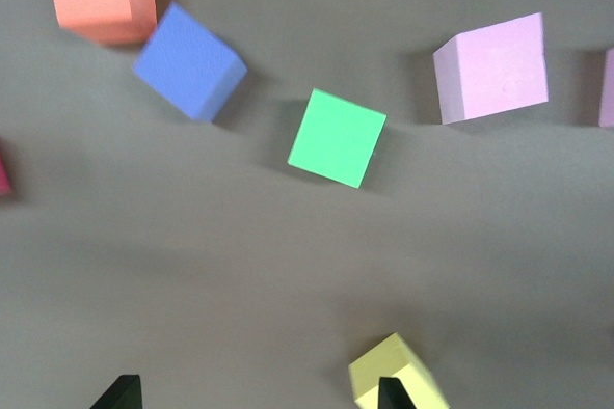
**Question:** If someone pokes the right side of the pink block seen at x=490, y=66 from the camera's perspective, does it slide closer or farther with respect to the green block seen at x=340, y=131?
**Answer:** closer

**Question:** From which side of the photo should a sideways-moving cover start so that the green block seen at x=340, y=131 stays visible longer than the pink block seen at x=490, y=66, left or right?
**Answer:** right

